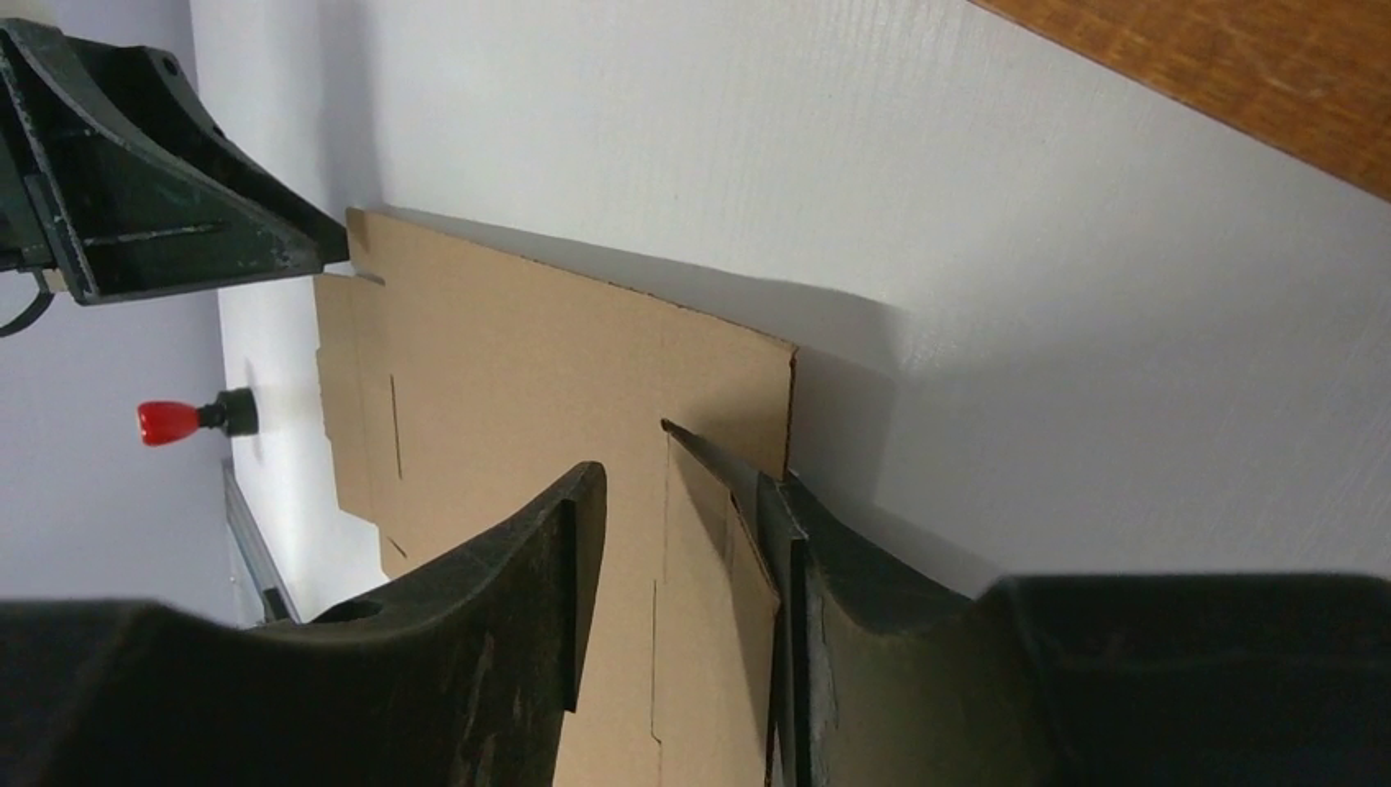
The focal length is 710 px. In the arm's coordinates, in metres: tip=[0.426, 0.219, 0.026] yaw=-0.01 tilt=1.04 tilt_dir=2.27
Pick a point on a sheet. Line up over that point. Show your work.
Sheet: at (492, 377)
Spot straight below the gripper: (728, 468)
Gap right in the picture: about -0.111 m
Gap up in the picture: about 0.010 m
Picture right, in the arm's axes = (cos(yaw), sin(yaw)) = (cos(-0.01), sin(-0.01)) = (1.000, -0.010)
Picture up, in the arm's axes = (-sin(yaw), cos(yaw)) = (0.010, 1.000)
Move = gap right * picture right + gap up * picture up = -0.111 * (1.000, -0.010) + 0.010 * (0.010, 1.000) = (-0.111, 0.011) m
New position = tip + move = (0.426, 0.219) + (-0.111, 0.011) = (0.315, 0.230) m
Distance to move = sqrt((-0.111)^2 + 0.011^2) = 0.112 m
Already lined up (within 0.02 m)? 0.112 >= 0.02, so no
